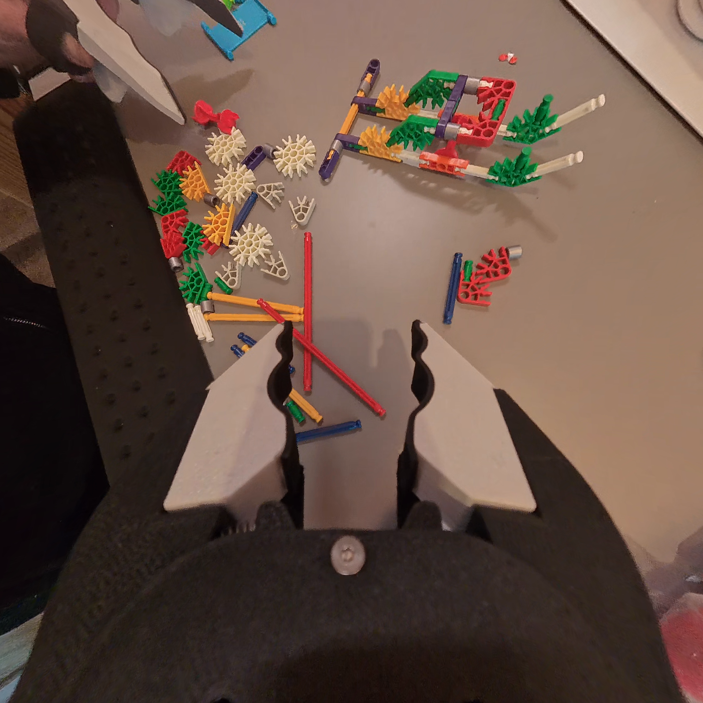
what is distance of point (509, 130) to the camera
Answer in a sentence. It's about 8.7 inches away.
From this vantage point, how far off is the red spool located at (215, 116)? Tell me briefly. Depth: 10.6 inches.
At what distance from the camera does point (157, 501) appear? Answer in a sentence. I'd say 2.4 inches.
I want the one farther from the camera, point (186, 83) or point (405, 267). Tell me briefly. Point (186, 83).
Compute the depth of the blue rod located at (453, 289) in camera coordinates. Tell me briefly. Somewhere near 8.6 inches.
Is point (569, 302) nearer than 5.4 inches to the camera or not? no
